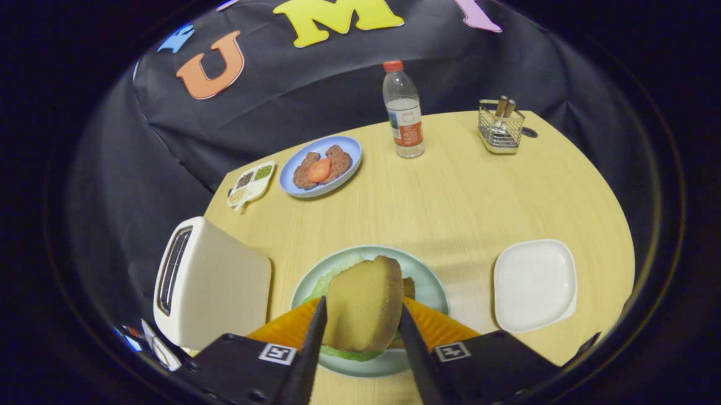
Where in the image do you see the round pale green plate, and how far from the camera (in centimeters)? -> column 433, row 283, 21 cm
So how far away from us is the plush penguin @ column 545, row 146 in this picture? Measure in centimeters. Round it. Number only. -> Not in this picture.
